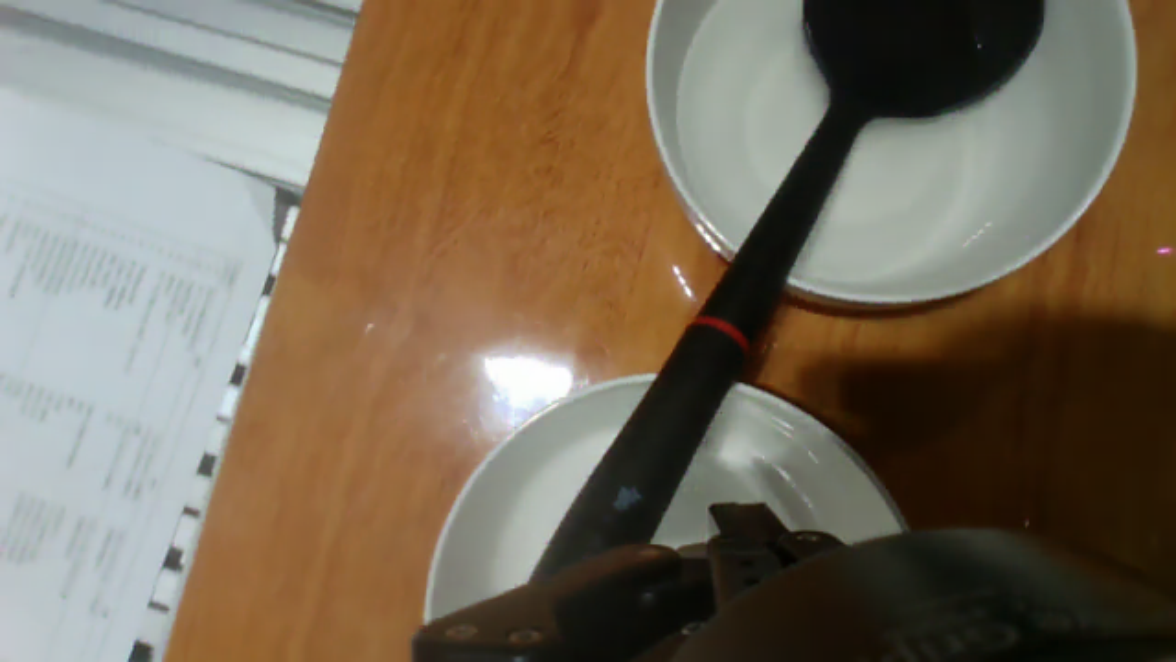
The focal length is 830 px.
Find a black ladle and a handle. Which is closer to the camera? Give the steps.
Black ladle: pixel (915, 56), depth: about 35.8 cm
Handle: pixel (704, 377), depth: about 26.2 cm
Compare the depths: 26.2 < 35.8
Closer to the camera: handle
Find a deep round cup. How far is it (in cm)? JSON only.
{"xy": [969, 184], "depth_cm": 35.5}
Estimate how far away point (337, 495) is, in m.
0.39
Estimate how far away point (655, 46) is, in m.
0.35
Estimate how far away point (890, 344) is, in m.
0.38
